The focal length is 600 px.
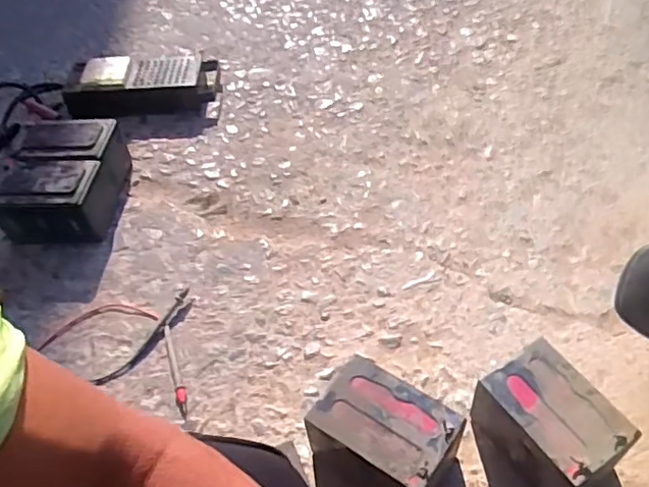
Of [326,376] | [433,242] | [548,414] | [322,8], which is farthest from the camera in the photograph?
[322,8]

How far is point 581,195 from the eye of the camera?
97.5cm

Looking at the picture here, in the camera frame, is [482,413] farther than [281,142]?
No

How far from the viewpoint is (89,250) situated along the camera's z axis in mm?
967

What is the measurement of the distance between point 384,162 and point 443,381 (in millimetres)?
431

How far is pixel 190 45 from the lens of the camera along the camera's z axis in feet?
4.388

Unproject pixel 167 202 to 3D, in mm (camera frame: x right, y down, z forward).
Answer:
(-266, -70, 1040)

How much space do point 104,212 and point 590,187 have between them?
786mm

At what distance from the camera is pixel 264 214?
99.0 cm

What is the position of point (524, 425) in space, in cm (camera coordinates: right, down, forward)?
(21.5, 19.6, 62.3)

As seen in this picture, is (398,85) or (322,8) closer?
(398,85)

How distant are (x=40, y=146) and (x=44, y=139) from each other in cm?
1.8

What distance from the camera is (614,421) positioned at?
614 millimetres

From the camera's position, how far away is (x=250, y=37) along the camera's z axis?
136.7cm

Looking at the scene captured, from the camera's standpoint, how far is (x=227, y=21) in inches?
56.70

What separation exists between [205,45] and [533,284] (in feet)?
2.979

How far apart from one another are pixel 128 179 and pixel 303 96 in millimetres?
368

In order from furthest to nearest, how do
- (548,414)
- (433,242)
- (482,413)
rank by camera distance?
(433,242)
(482,413)
(548,414)

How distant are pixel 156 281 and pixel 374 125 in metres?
0.491

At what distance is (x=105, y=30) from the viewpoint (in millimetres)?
1437

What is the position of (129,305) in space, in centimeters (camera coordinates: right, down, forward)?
(-28.2, 9.1, 88.6)

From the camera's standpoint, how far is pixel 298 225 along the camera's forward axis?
978 mm

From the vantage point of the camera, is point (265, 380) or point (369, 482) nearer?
point (369, 482)
